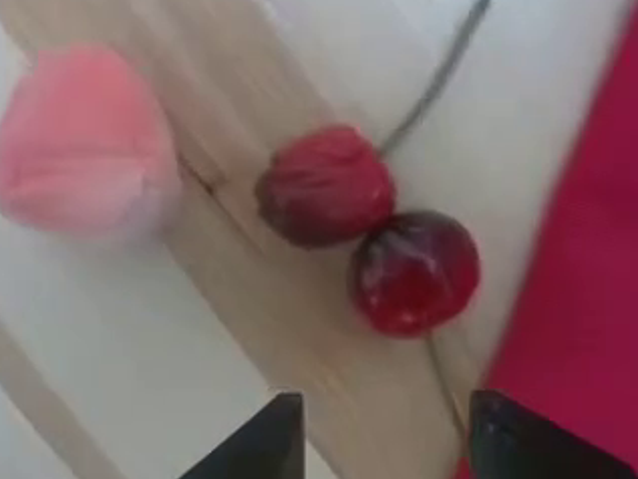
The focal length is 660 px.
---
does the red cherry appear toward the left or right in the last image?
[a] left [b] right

b

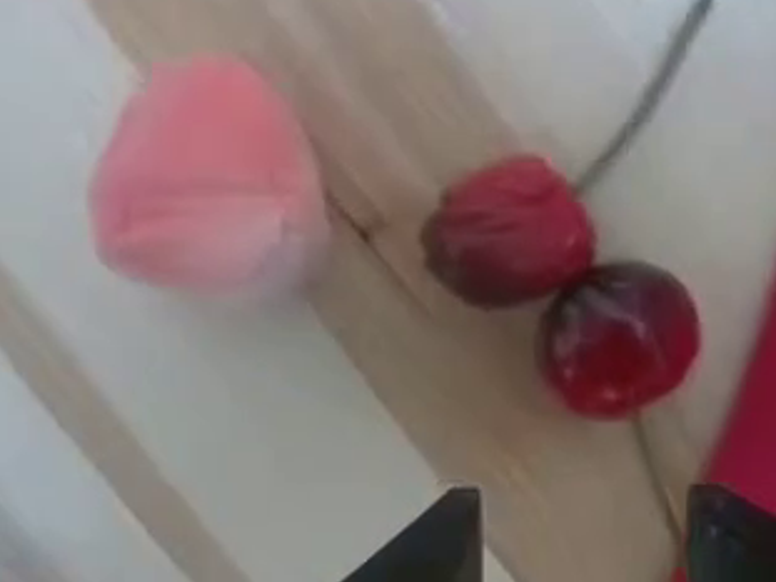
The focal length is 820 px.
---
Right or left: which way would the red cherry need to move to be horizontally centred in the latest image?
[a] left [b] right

a

